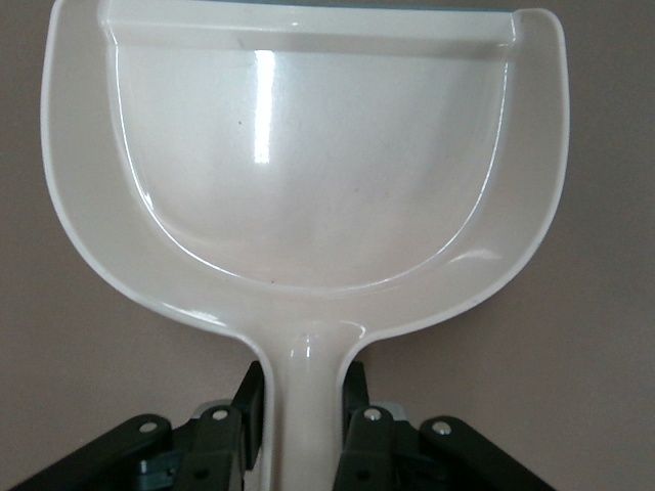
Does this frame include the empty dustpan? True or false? True
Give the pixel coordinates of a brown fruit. Brown fruit not visible
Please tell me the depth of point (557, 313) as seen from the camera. Roughly 22.1 centimetres
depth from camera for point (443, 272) Roughly 20.1 centimetres
